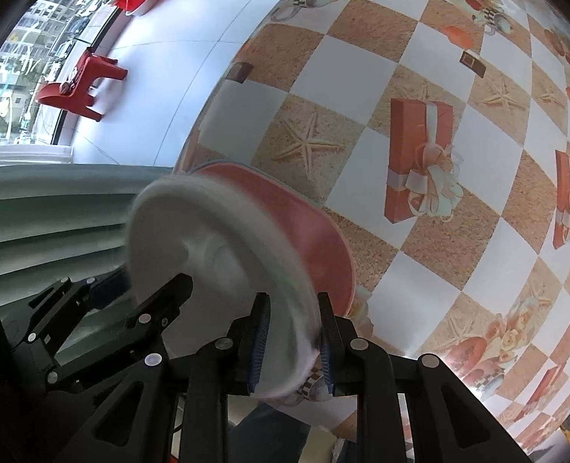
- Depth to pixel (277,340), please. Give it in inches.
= 4.4
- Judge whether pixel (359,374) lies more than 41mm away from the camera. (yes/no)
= Yes.
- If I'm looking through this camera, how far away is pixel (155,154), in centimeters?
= 82.1
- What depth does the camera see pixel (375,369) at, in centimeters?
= 5.9
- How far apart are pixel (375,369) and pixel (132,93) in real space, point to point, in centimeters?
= 135.4
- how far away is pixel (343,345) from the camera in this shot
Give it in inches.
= 2.9
